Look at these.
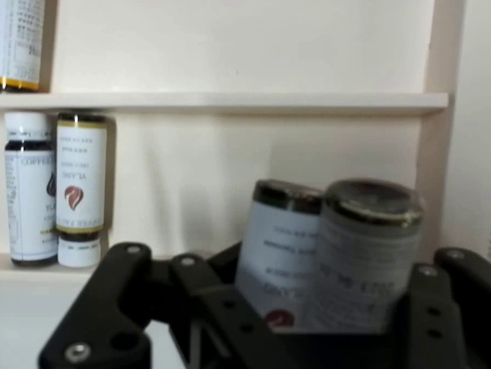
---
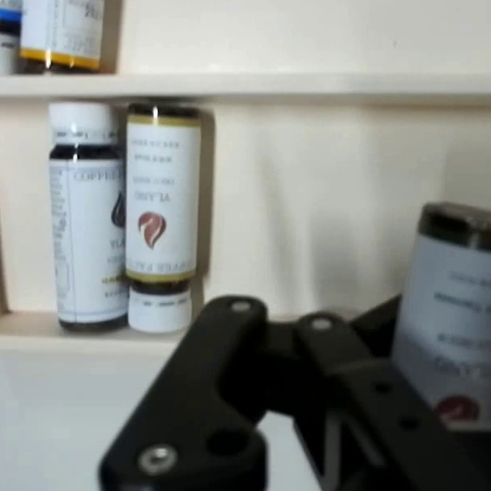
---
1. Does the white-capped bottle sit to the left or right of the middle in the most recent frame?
left
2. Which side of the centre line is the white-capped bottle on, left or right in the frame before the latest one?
left
